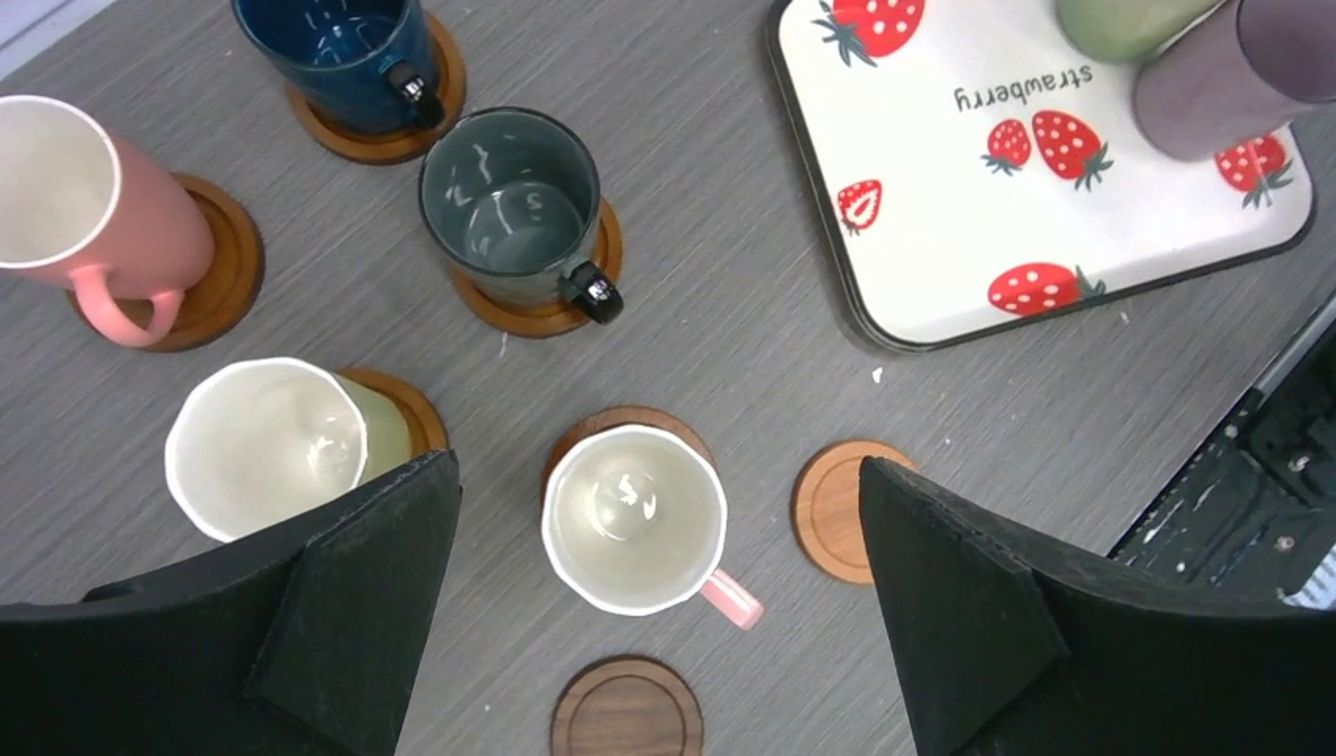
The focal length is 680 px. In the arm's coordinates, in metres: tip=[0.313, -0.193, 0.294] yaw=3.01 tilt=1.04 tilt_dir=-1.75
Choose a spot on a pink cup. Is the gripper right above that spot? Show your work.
Pink cup: pixel (79, 196)
Spot straight below the gripper: (627, 485)
Error right in the image ≈ -0.287 m
Error up in the image ≈ 0.146 m
Image right, in the arm's axes = (cos(yaw), sin(yaw)) = (cos(3.01), sin(3.01)) = (-0.991, 0.131)
Image up, in the arm's axes = (-sin(yaw), cos(yaw)) = (-0.131, -0.991)
Move = error right × image right + error up × image up = -0.287 × (-0.991, 0.131) + 0.146 × (-0.131, -0.991) = (0.265, -0.182) m
Goal = tip + move = (0.313, -0.193) + (0.265, -0.182) = (0.578, -0.375) m
Distance to move = √(0.265² + (-0.182)²) = 0.321 m
Lined up (within 0.02 m)? 0.321 ≥ 0.02, so no
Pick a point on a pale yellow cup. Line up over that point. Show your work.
Pale yellow cup: pixel (260, 443)
Spot straight below the gripper: (627, 485)
Error right in the image ≈ -0.189 m
Error up in the image ≈ 0.019 m
Image right, in the arm's axes = (cos(yaw), sin(yaw)) = (cos(3.01), sin(3.01)) = (-0.991, 0.131)
Image up, in the arm's axes = (-sin(yaw), cos(yaw)) = (-0.131, -0.991)
Move = error right × image right + error up × image up = -0.189 × (-0.991, 0.131) + 0.019 × (-0.131, -0.991) = (0.185, -0.044) m
Goal = tip + move = (0.313, -0.193) + (0.185, -0.044) = (0.498, -0.237) m
Distance to move = √(0.185² + (-0.044)²) = 0.190 m
Already lined up (within 0.02 m)? 0.190 ≥ 0.02, so no
